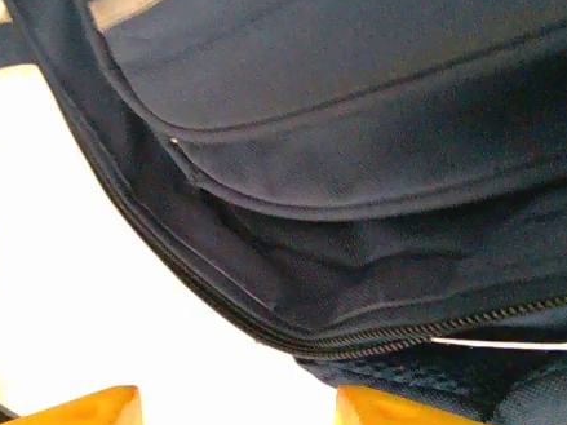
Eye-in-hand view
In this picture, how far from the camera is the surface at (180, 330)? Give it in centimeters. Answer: About 26.4cm.
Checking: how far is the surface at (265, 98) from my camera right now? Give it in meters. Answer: 0.138m.
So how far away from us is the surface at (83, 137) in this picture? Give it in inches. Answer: 7.7in from the camera.
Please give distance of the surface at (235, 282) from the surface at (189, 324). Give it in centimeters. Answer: Estimated: 11.1cm.
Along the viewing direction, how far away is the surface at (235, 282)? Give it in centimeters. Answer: The depth is 16.1cm.
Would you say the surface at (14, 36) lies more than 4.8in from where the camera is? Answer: Yes.
